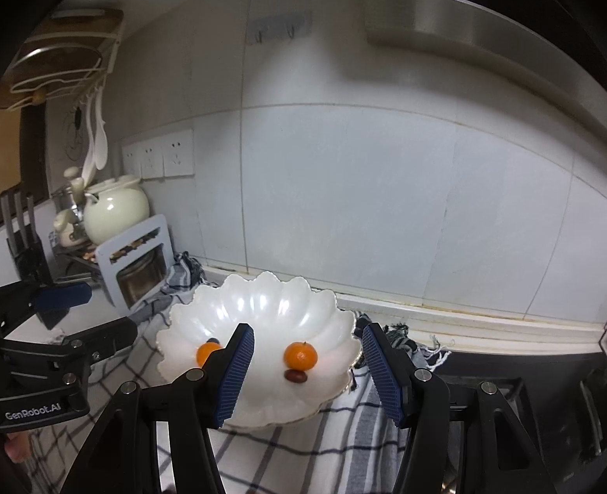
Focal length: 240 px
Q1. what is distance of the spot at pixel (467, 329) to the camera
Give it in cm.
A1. 36.4

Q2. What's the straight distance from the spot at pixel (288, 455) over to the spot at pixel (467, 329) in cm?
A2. 38.4

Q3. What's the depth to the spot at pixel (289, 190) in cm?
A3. 38.4

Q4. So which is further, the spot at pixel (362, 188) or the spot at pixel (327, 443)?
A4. spot at pixel (362, 188)

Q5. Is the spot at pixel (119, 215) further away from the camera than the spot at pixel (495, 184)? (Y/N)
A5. Y.

